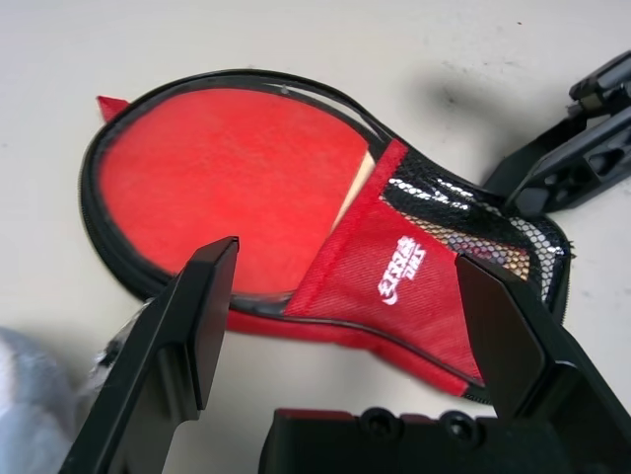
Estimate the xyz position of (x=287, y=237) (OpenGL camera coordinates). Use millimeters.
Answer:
(-15, 1, -212)

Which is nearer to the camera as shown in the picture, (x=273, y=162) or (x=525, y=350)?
(x=525, y=350)

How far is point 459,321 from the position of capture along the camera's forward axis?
194 mm

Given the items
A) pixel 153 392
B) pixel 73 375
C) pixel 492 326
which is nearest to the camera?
pixel 153 392

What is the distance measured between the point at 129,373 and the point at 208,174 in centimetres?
17.6

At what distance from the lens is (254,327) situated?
7.62 inches

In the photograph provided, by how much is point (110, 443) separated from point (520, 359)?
82mm

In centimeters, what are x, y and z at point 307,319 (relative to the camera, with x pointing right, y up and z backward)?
(-0.4, -3.9, -19.0)

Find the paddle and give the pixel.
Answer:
[237, 174]

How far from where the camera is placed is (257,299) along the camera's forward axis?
7.57 inches

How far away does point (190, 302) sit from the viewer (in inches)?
3.45

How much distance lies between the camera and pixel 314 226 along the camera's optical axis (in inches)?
8.49

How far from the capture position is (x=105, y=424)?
2.41 inches

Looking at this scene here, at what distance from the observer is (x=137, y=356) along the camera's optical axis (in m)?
0.07

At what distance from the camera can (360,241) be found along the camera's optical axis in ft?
0.69

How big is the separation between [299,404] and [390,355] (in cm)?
5.0

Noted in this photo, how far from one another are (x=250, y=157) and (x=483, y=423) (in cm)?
20.7

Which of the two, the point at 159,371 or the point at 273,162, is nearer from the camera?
the point at 159,371
